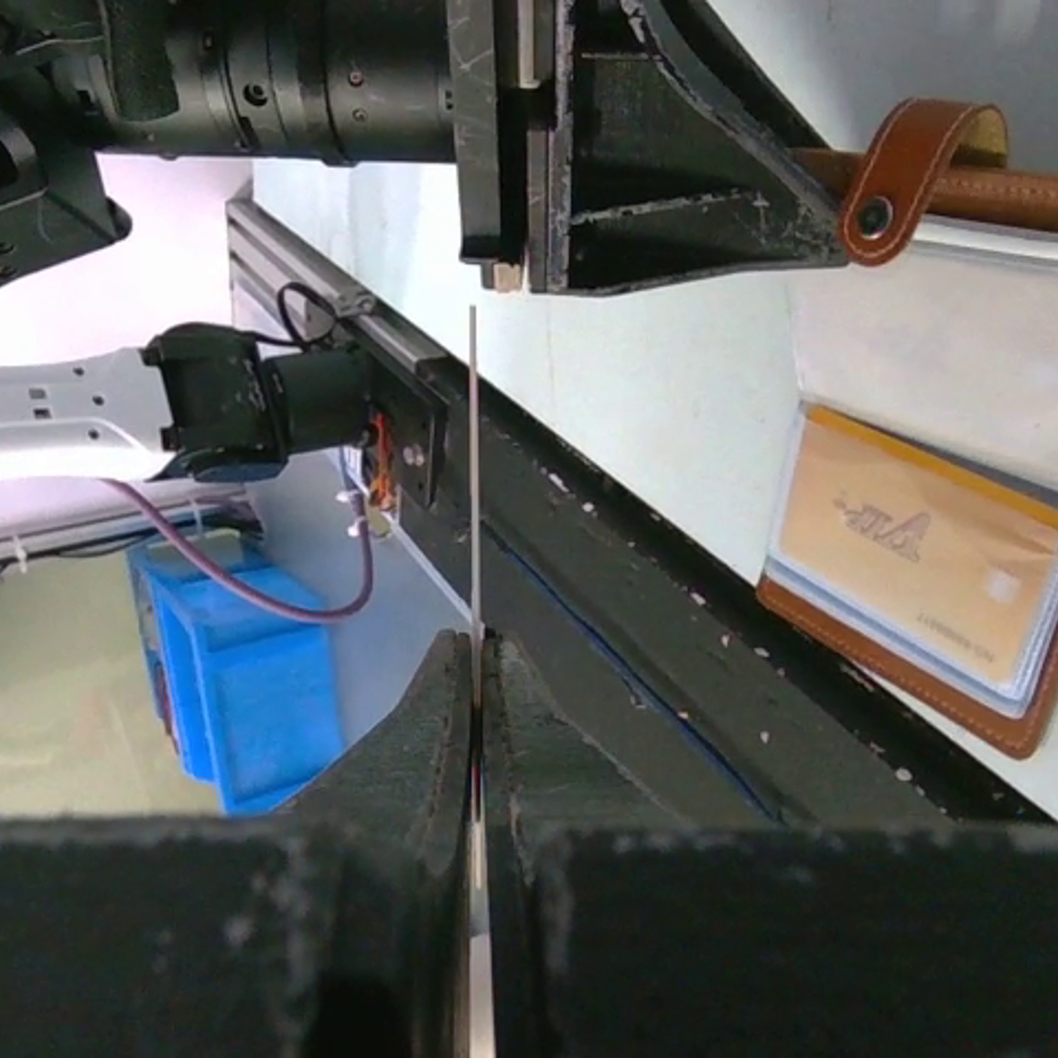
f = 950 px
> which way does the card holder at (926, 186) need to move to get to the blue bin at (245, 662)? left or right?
left
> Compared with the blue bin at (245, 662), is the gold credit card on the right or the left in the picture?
right
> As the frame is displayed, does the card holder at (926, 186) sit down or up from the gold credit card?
up
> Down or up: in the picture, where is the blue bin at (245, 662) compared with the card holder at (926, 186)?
down
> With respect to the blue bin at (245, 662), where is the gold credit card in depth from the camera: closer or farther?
closer
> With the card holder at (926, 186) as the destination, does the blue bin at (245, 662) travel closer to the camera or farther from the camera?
closer
